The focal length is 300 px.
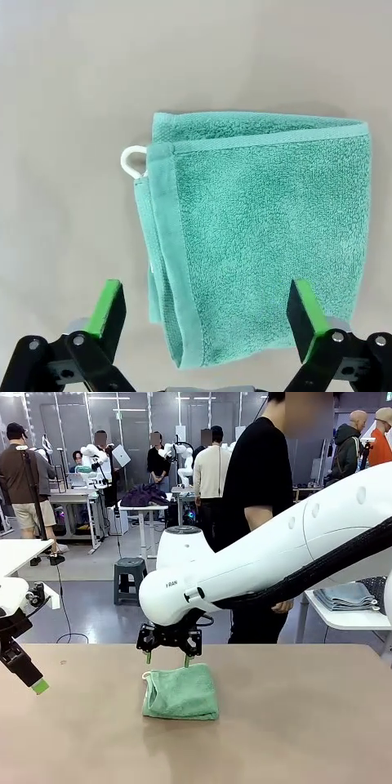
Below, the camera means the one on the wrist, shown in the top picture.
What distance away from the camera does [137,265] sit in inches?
10.07

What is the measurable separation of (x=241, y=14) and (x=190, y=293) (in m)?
0.214

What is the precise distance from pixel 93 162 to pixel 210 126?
103 millimetres

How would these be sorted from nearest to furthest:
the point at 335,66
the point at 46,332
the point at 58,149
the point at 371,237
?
the point at 335,66
the point at 371,237
the point at 58,149
the point at 46,332

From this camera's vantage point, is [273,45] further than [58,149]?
No

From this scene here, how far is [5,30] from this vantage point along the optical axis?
0.716 feet

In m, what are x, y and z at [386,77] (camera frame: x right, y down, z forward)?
(0.148, -0.093, 0.185)

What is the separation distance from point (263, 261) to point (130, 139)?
0.139 metres

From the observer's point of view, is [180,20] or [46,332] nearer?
[180,20]

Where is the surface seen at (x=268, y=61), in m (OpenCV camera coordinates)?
(0.052, -0.098, 0.198)

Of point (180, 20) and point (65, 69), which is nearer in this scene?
point (180, 20)

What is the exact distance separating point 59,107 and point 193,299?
194 millimetres

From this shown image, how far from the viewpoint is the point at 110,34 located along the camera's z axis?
0.684 ft

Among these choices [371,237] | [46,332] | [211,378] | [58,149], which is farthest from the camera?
[46,332]

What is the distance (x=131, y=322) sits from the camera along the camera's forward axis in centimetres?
27.4

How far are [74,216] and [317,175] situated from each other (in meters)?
0.206

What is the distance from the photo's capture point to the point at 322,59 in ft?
0.626

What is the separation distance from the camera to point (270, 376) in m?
0.269

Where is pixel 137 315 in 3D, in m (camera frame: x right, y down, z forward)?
(-0.057, 0.117, 0.271)

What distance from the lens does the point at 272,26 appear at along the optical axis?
0.190 m

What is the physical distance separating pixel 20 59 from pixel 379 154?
32.4cm

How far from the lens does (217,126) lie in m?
0.207

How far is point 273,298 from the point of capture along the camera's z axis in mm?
220
